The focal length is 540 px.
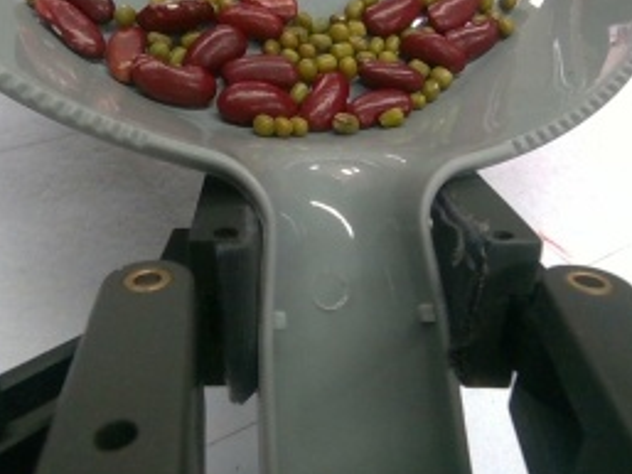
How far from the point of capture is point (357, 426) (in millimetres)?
72

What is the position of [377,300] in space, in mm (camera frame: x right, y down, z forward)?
(9, 10, 80)

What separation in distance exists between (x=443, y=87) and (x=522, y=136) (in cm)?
2.7

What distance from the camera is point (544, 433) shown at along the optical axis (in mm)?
69

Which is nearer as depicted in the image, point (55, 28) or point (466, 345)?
point (466, 345)

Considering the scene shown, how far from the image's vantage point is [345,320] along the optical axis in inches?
3.08

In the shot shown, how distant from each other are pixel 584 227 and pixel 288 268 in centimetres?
13.4

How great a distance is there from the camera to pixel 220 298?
0.074 meters

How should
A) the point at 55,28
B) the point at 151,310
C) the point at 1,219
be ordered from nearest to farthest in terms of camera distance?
1. the point at 151,310
2. the point at 55,28
3. the point at 1,219

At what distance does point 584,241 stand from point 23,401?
16.7 cm

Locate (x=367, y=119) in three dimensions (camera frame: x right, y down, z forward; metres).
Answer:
(0.010, -0.024, 0.108)

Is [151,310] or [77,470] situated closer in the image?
[77,470]

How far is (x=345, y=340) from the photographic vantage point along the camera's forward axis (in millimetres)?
77

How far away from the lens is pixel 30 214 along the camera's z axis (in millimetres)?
136

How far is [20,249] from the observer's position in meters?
0.132

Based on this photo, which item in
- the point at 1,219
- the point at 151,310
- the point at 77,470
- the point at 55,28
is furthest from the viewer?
the point at 1,219

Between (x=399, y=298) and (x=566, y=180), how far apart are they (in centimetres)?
13.0

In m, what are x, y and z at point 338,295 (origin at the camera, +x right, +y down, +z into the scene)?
(0.003, 0.009, 0.080)

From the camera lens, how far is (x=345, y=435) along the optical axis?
0.233ft

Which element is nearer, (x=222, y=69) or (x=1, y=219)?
(x=222, y=69)

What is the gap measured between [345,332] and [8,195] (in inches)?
4.18

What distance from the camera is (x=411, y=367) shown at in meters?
0.076
